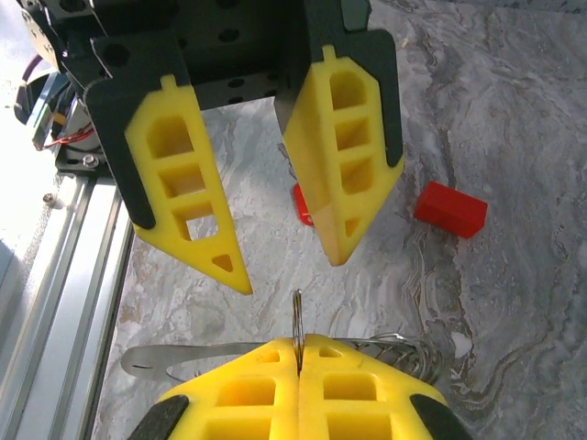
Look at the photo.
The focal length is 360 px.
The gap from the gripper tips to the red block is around 292 mm.
